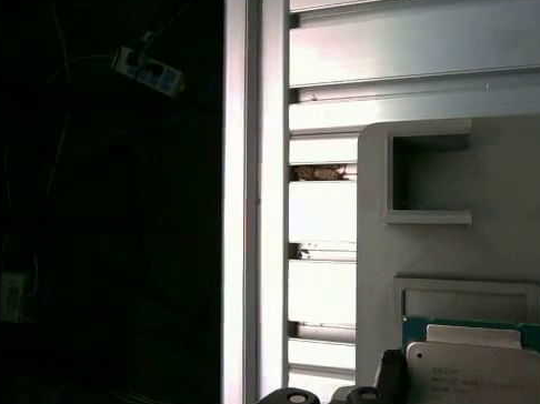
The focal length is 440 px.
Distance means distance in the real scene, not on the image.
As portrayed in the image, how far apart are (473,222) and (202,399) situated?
105.3 cm

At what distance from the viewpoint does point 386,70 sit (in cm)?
19.1

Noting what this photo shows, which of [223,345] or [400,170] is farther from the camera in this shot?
[223,345]

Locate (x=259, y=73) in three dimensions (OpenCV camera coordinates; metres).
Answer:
(-0.005, -0.062, 0.212)

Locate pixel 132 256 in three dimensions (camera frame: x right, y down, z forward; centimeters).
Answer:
(-35.8, 14.4, 116.1)

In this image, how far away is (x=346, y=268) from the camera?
7.68 inches

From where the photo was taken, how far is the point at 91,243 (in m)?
1.21

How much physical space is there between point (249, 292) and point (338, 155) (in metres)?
0.07

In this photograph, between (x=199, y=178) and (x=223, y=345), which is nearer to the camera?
(x=223, y=345)

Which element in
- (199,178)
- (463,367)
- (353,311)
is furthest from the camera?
(199,178)

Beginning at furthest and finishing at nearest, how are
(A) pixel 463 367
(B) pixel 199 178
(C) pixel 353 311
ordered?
(B) pixel 199 178, (C) pixel 353 311, (A) pixel 463 367

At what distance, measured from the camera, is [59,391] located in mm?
1235

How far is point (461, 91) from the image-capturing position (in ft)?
0.59

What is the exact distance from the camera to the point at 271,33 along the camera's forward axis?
0.21 metres

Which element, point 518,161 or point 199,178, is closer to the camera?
point 518,161

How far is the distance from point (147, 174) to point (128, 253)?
214 millimetres

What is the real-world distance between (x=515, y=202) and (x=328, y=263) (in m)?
0.08

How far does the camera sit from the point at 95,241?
3.950 ft

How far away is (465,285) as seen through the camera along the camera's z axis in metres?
0.16

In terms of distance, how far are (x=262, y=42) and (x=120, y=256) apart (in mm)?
1063

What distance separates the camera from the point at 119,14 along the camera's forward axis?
1.20 metres

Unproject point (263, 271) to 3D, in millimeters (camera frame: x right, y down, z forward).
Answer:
(-3, 33, 207)

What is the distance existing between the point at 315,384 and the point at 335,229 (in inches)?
2.75
